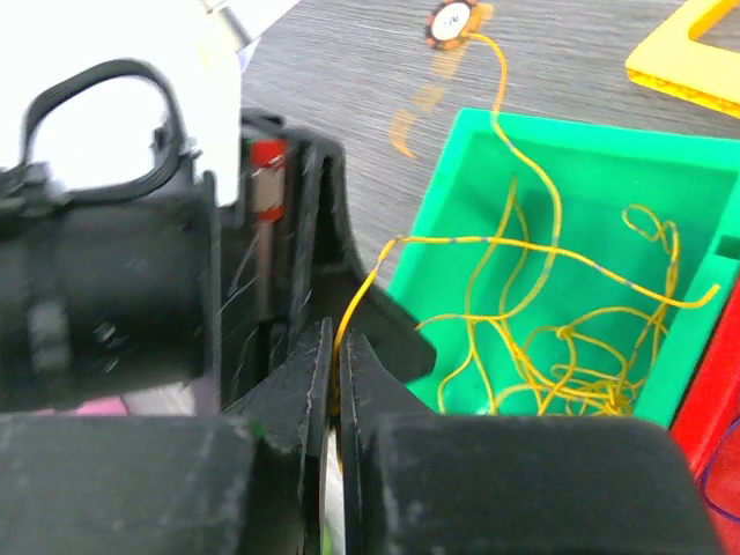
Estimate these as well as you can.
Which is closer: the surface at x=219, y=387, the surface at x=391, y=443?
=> surface at x=391, y=443
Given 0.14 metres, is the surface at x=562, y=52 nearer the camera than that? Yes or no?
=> No
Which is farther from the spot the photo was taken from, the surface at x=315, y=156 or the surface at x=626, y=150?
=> surface at x=626, y=150
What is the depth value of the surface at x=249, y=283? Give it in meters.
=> 0.127
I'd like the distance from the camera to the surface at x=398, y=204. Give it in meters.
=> 0.338
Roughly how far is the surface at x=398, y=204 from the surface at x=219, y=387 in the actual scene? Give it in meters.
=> 0.229
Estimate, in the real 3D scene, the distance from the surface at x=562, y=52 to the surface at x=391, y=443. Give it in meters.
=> 0.315
